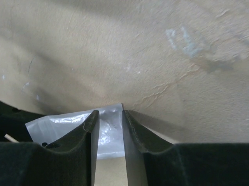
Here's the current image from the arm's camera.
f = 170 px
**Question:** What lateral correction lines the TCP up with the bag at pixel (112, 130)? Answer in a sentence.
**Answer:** I need to move sideways to line up with the bag at pixel (112, 130), and the move is 0.1 centimetres right.

